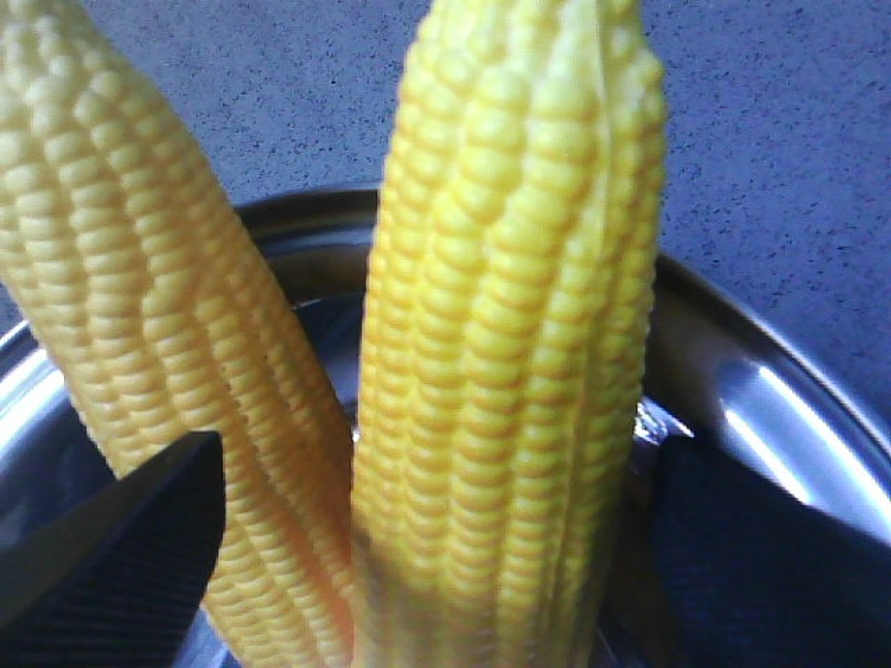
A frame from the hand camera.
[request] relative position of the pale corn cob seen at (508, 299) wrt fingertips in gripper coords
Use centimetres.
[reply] Move 0.8 cm to the right, 3.9 cm up and 1.4 cm back.
